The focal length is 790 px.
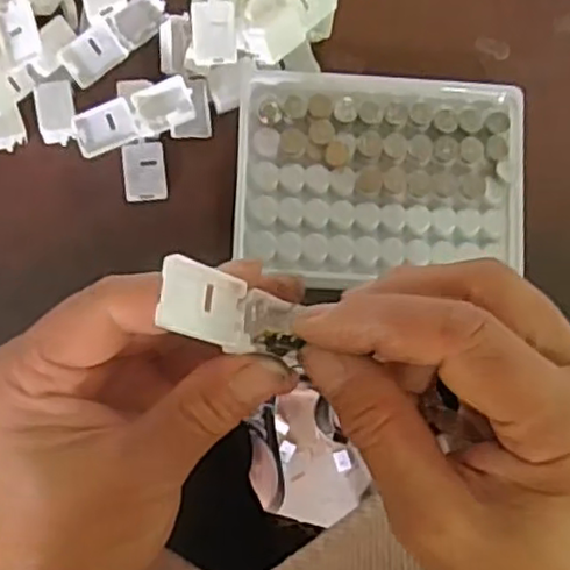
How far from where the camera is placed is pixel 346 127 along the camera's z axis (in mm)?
361

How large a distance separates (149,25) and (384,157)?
131 millimetres

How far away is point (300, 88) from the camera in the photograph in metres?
0.36

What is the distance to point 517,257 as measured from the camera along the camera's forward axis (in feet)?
1.18

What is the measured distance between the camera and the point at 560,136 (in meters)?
0.40

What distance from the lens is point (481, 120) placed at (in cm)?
36.4

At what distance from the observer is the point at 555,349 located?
212mm

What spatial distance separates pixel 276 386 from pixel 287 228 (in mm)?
144

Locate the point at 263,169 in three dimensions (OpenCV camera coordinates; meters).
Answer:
(-0.010, -0.052, 0.359)

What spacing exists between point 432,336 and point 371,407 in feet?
0.10

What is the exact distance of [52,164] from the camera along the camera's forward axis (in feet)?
1.24

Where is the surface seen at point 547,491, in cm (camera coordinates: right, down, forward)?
(6.8, 5.3, 20.1)

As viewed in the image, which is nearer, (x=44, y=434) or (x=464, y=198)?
(x=44, y=434)

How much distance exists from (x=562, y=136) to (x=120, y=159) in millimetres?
219

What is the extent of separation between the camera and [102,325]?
225mm

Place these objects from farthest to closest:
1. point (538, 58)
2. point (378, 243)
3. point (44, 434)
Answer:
point (538, 58) > point (378, 243) > point (44, 434)

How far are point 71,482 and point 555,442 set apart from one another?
0.444 ft

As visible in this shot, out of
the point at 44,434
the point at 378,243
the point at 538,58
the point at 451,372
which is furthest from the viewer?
the point at 538,58

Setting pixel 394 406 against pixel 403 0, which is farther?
pixel 403 0

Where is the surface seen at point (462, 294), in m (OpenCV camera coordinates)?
(0.048, 0.003, 0.215)

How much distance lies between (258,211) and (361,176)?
49 mm

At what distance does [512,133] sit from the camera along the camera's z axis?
365 mm
